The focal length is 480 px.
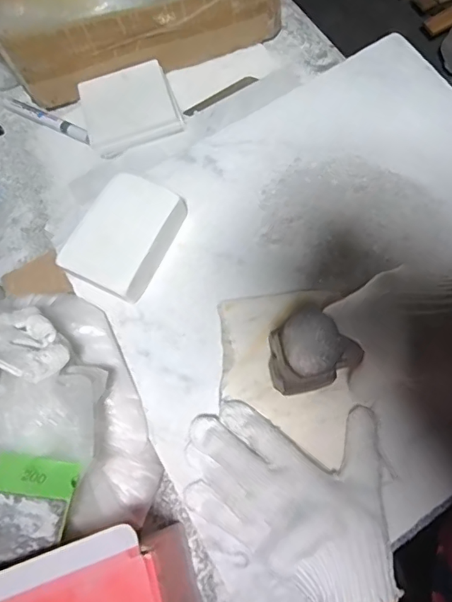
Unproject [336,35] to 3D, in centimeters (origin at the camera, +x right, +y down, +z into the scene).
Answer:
(40.7, -97.6, 160.1)

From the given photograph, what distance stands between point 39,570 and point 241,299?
0.242 m

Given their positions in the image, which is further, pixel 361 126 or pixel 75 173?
pixel 75 173

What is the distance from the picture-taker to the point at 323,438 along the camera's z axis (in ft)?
1.351

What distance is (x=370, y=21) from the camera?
149.3 cm

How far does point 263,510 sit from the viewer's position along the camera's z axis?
0.385 meters

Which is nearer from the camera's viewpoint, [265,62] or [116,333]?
[116,333]

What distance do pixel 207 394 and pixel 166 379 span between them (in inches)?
1.56

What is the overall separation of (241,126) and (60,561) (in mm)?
415

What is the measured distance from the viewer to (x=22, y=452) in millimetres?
389

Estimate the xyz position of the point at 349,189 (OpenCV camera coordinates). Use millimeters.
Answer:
(123, -111, 449)

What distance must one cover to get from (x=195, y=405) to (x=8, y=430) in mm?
144

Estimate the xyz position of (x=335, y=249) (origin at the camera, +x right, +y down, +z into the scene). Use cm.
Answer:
(10.5, -5.0, 44.2)

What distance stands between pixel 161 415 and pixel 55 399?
100mm

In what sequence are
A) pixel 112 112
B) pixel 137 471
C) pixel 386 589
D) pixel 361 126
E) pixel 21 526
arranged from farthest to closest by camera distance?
pixel 112 112, pixel 361 126, pixel 137 471, pixel 21 526, pixel 386 589

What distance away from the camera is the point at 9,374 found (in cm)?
38.6

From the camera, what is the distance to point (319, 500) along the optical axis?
0.356m

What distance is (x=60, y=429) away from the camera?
14.90 inches

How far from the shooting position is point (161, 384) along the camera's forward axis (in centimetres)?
45.3

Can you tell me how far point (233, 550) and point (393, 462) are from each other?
0.484ft

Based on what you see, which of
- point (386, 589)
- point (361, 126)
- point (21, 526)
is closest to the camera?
point (386, 589)

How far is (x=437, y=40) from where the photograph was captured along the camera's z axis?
1368 millimetres

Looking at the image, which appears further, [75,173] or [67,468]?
[75,173]
